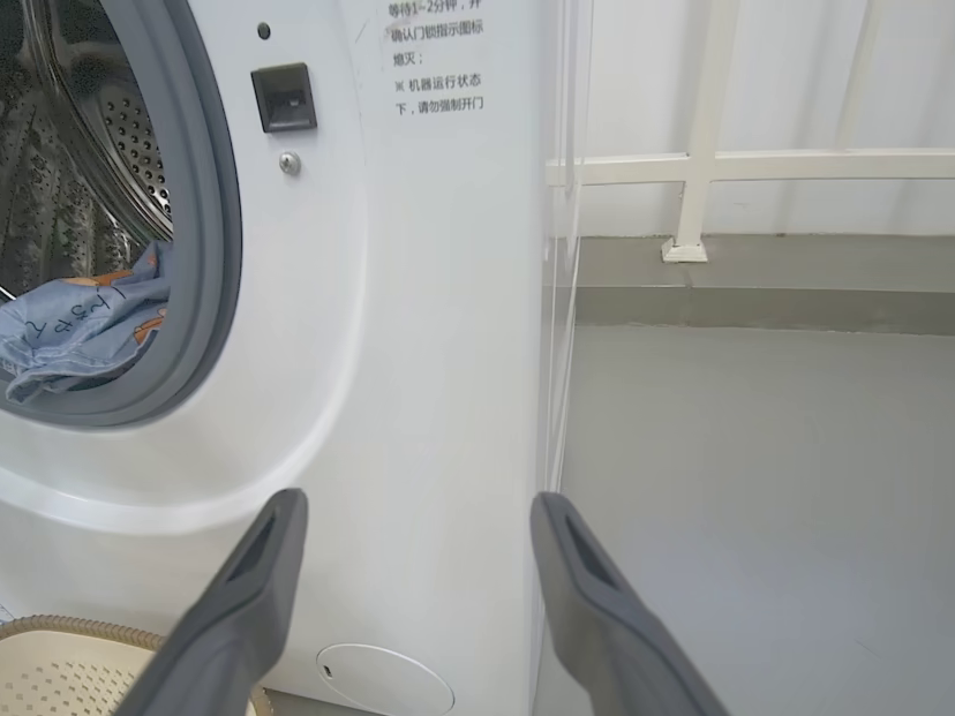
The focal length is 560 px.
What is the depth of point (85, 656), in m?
0.43
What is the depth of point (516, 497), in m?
0.26
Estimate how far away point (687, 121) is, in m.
0.82
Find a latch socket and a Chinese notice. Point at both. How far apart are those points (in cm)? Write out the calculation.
Latch socket: pixel (283, 96), depth ≈ 20.3 cm
Chinese notice: pixel (440, 67), depth ≈ 16.8 cm
Gap across the image ≈ 5.6 cm
Depth gap = 20.3 − 16.8 = 3.5 cm
Total distance = √(gap across the image² + depth gap²) = √(5.6² + 3.5²) = 6.6 cm
